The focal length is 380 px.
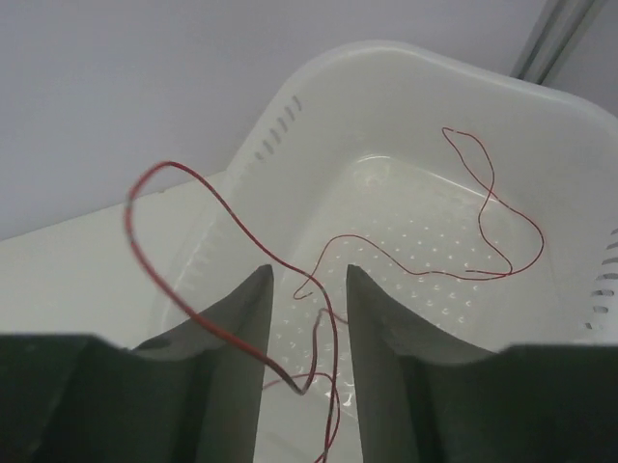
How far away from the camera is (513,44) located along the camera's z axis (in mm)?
419

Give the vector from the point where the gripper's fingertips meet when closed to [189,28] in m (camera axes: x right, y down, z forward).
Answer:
(-0.098, -0.181, 0.150)

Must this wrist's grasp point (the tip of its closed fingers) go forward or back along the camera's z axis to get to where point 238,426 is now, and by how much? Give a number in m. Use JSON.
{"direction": "back", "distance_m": 0.064}

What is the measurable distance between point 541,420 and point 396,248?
0.426 m

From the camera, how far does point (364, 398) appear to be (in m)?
0.103

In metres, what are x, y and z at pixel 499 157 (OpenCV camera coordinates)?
(0.191, -0.077, 0.386)

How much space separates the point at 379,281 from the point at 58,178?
0.390 meters

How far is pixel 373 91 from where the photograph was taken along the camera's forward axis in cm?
38.2

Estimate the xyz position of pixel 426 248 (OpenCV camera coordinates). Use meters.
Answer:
(0.133, 0.018, 0.443)

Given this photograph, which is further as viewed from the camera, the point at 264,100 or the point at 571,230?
the point at 264,100

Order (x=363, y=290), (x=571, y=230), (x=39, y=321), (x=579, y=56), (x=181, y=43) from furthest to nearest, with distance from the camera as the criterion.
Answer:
1. (x=39, y=321)
2. (x=579, y=56)
3. (x=571, y=230)
4. (x=181, y=43)
5. (x=363, y=290)

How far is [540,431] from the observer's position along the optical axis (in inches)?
1.21

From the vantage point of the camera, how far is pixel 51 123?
0.352 m

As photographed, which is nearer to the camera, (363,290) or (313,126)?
(363,290)

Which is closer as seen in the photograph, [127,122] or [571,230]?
[571,230]

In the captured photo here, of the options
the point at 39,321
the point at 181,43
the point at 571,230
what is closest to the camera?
the point at 181,43

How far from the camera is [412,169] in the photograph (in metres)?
0.467

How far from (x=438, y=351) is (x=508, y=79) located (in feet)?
1.135

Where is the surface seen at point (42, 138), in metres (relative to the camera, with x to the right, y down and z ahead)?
(-0.267, -0.092, 0.365)

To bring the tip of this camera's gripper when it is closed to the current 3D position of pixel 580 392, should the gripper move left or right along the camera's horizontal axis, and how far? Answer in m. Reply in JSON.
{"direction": "right", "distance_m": 0.023}

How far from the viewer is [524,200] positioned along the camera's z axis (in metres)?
0.385

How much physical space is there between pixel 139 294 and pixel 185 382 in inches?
19.31

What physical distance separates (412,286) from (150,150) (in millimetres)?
338

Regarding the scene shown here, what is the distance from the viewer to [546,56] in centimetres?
39.6

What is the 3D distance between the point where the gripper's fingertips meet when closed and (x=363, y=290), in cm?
3.7

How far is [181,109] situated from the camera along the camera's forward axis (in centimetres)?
37.9

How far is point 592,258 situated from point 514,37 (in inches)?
10.19
